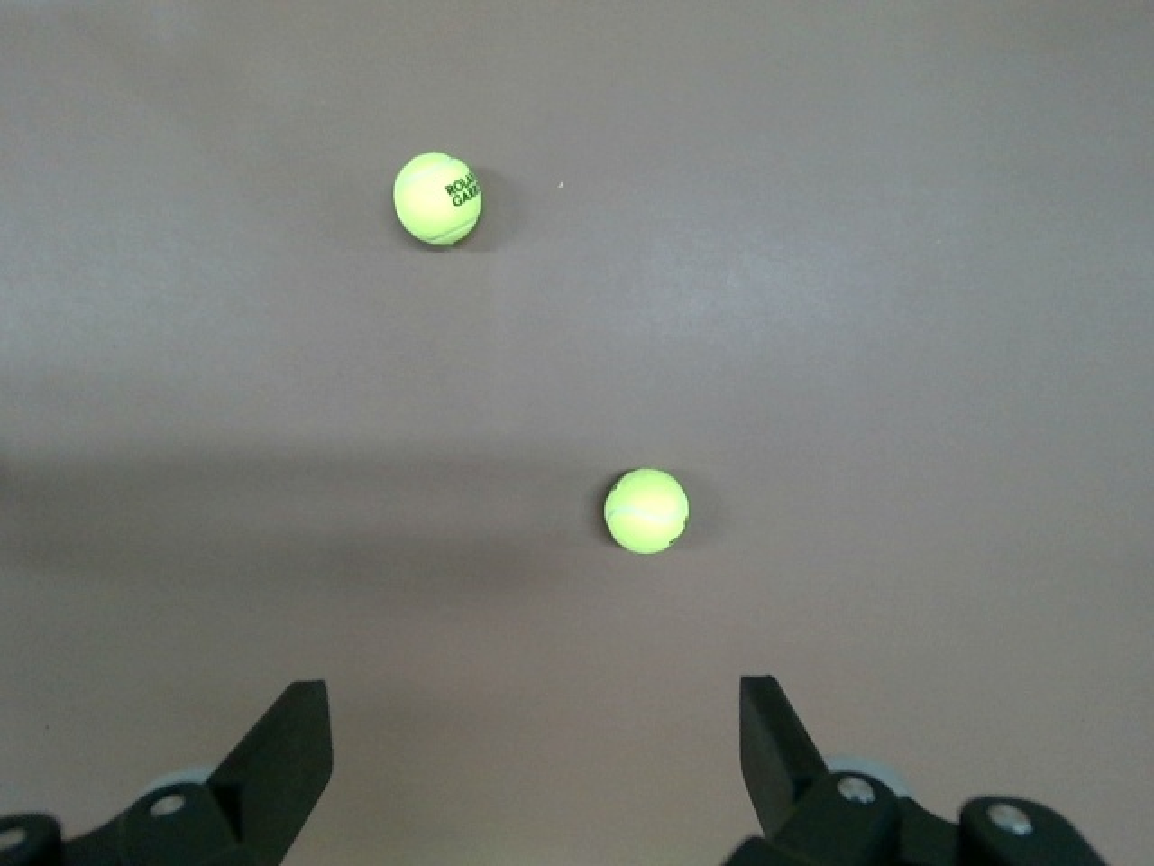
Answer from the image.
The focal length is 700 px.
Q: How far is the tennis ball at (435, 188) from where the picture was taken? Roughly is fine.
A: 21 in
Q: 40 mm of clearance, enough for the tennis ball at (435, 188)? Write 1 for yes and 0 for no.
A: 0
